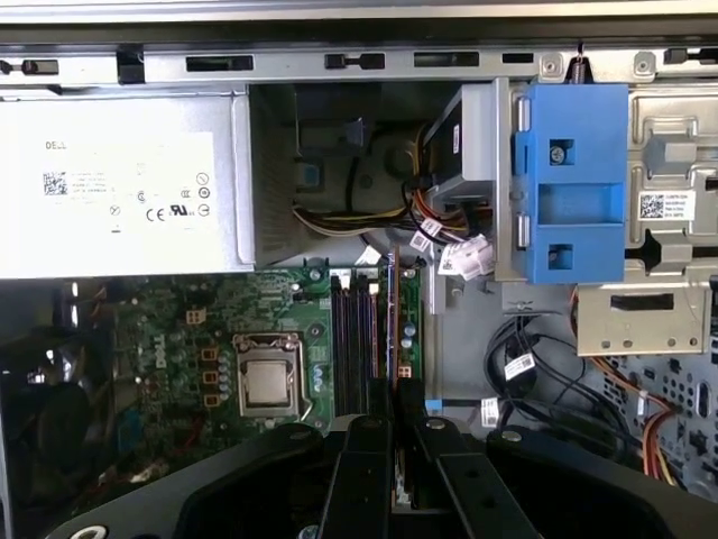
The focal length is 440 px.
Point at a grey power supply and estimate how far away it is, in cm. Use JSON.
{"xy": [118, 185], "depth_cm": 19.2}
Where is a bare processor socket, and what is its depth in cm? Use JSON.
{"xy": [267, 385], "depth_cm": 34.2}
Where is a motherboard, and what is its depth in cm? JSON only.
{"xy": [169, 336], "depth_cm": 34.1}
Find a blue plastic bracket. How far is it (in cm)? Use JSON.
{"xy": [569, 185], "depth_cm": 18.7}
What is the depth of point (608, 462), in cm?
9.6
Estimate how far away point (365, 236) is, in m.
0.345
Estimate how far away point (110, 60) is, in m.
0.178
